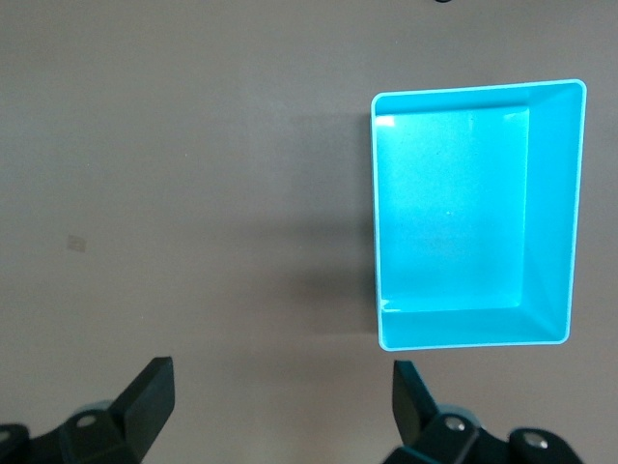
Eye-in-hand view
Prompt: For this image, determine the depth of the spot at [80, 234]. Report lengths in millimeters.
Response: 578 millimeters

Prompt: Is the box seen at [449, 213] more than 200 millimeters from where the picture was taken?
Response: Yes

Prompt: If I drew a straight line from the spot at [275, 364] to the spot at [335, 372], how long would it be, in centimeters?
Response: 9.7 centimeters

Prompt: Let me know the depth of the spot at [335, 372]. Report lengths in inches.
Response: 23.7 inches

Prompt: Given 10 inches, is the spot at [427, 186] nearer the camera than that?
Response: No

